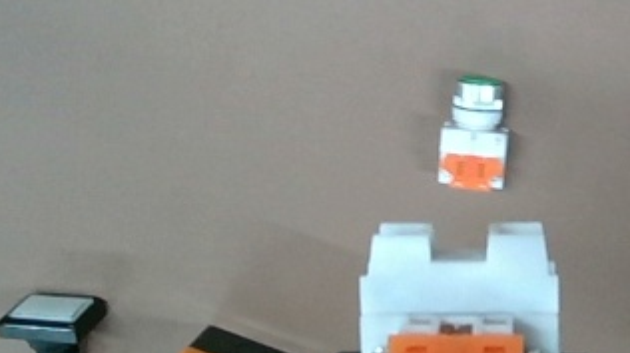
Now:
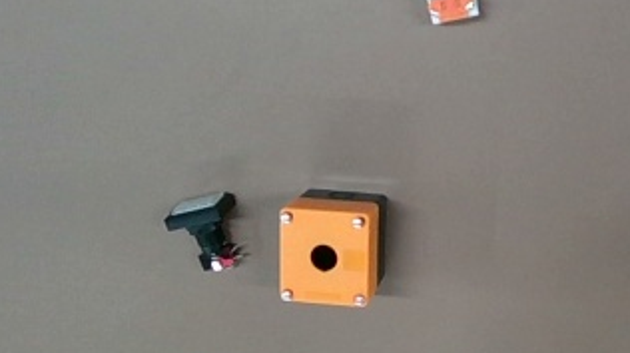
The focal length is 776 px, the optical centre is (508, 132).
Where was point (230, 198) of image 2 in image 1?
[100, 307]
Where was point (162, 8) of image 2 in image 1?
[77, 38]
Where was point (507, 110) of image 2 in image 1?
hidden
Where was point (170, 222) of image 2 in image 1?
[7, 327]
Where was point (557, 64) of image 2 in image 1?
[578, 270]
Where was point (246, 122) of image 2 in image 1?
[150, 218]
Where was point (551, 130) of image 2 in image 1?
hidden
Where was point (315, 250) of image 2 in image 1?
out of view
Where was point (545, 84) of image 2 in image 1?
hidden
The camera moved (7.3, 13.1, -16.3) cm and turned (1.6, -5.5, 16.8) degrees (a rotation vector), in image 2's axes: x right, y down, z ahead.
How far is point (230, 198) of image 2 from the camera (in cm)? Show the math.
In image 1: (100, 307)
Lens distortion: small
Corrected for the turn = (100, 307) rotated by (-1.6, 5.5, -16.8) degrees = (254, 419)
Shift in y = 419 - 198 = 221 px
Pixels from centre = 419 - 132 = 287 px
Depth = (focal length × move down - pixels from centre × move ahead) / shift = (776 × 13.1 - 287 × (-16.3)) / 221 = (10165.6 - (-4678.1)) / 221 = 14843.7 / 221 = 67.2 cm
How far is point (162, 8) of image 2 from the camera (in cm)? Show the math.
In image 1: (77, 38)
Lens distortion: small
Corrected for the turn = (77, 38) rotated by (-1.6, 5.5, -16.8) degrees = (164, 175)
Shift in y = 175 - 8 = 167 px
Pixels from centre = 175 - 132 = 43 px
Depth = (focal length × move down - pixels from centre × move ahead) / shift = (776 × 13.1 - 43 × (-16.3)) / 167 = (10165.6 - (-700.9)) / 167 = 10866.5 / 167 = 65.1 cm
